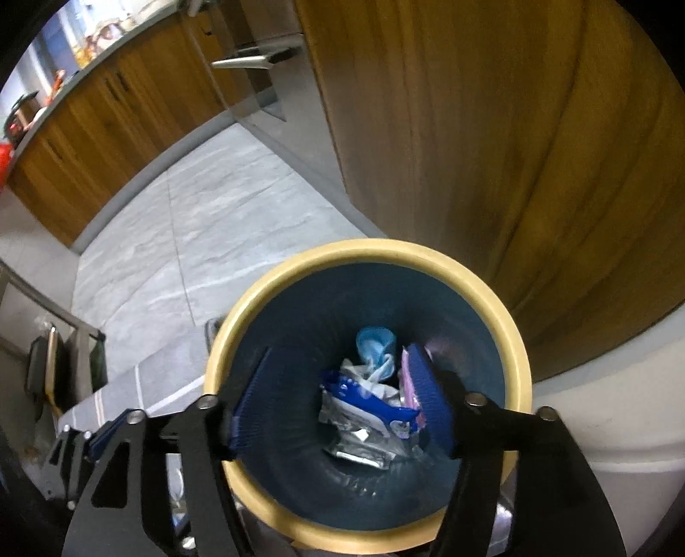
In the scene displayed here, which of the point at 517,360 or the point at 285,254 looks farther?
the point at 285,254

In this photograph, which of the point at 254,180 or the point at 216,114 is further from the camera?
the point at 216,114

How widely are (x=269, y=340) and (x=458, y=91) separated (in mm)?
274

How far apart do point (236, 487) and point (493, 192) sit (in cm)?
31.0

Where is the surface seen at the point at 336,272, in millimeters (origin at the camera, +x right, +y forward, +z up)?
(-5, 245, 11)

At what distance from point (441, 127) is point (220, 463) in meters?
0.248

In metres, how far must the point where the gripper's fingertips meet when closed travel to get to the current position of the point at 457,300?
0.128

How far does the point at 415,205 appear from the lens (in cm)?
30.1

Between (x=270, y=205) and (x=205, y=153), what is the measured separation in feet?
2.265

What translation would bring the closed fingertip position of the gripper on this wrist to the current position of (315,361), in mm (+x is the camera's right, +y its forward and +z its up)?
(-37, 217, -68)

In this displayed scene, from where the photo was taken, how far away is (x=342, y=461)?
30.9 centimetres

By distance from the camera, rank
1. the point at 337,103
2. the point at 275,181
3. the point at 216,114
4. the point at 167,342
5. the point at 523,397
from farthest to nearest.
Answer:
the point at 216,114
the point at 275,181
the point at 167,342
the point at 337,103
the point at 523,397

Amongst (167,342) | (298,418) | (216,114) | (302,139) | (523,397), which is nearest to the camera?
(523,397)

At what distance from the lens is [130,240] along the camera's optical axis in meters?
0.831

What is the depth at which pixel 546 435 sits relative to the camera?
0.051m

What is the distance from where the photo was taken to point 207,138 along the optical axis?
1096 mm

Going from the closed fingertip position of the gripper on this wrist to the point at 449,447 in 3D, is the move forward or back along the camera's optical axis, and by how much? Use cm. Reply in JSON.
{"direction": "back", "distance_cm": 6.9}

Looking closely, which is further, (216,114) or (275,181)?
(216,114)

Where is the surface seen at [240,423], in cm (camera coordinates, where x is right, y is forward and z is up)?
(-3.1, 6.7, -4.2)

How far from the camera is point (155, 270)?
27.14 inches

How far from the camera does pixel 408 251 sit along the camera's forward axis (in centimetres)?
21.7

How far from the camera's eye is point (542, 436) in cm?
5.1

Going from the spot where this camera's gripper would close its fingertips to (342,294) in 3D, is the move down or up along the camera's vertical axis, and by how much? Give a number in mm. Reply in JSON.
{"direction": "up", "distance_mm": 25}

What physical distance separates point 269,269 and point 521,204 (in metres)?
0.523

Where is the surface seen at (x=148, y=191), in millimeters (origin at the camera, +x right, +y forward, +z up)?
(-972, 1003, 463)

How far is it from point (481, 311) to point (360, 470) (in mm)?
267

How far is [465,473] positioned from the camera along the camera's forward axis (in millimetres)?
47
